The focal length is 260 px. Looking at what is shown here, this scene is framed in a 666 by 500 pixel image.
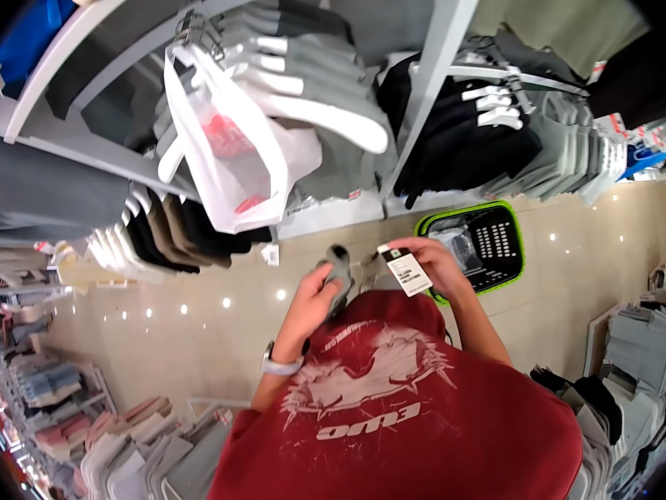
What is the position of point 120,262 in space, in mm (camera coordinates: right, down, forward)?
(-825, 43, 731)

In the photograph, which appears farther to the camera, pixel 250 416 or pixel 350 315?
pixel 350 315

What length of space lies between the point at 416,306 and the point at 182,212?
2.271ft

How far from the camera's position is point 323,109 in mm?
322

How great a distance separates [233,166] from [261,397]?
48.3cm

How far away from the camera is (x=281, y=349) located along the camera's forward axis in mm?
348

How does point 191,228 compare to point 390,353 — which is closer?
point 390,353

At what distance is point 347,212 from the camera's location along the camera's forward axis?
52.77 inches

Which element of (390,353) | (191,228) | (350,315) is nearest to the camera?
(390,353)

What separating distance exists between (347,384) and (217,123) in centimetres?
40.2

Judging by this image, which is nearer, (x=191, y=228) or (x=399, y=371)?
(x=399, y=371)

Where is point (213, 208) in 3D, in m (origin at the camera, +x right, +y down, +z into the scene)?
(-0.165, -0.058, 0.320)

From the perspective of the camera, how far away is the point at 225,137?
34.1cm

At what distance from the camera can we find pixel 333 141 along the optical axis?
20.27 inches

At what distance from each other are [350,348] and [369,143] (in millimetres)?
317

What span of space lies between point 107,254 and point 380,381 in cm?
106.6

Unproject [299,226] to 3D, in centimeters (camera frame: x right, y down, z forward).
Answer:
(-18.6, -12.9, 140.1)

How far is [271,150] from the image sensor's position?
29.4 centimetres

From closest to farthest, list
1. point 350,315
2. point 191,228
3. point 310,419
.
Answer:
point 310,419
point 350,315
point 191,228

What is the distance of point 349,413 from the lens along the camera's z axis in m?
0.253

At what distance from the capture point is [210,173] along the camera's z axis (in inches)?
11.85

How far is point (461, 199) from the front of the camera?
4.319 feet

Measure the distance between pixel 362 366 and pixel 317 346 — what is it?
0.117 meters
